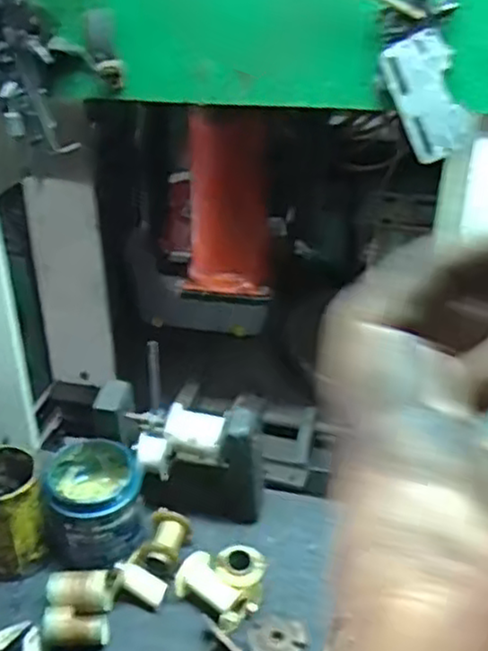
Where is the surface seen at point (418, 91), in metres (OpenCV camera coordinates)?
(0.150, -0.203, 0.628)

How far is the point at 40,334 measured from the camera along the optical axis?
1.281 m

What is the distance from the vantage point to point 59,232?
3.967ft

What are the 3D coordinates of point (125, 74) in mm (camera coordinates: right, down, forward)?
(-116, -245, 690)

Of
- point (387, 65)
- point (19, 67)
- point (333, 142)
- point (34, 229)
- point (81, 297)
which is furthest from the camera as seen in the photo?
point (81, 297)

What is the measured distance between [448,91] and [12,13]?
1.351ft

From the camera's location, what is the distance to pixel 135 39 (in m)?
0.675

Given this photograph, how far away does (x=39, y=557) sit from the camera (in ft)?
2.329

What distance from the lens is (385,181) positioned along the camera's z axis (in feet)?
3.531

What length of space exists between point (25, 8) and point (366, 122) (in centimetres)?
53.8

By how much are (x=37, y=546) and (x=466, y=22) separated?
0.622 metres

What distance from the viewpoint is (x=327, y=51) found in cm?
64.5

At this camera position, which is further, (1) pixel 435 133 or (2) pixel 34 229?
(2) pixel 34 229

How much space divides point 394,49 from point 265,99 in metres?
0.131

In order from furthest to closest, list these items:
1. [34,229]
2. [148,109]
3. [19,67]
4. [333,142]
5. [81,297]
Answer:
[81,297]
[34,229]
[333,142]
[148,109]
[19,67]

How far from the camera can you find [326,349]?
0.161m

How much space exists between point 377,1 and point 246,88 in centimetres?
14.1

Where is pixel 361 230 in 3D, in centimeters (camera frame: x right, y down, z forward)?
(18.0, -14.9, 112.6)

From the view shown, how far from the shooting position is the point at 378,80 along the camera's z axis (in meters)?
0.652

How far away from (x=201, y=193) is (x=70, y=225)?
1.316 feet

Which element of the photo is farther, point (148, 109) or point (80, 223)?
point (80, 223)

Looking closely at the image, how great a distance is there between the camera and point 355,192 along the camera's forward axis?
110.1 cm

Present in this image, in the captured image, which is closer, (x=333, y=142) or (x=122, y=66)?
(x=122, y=66)
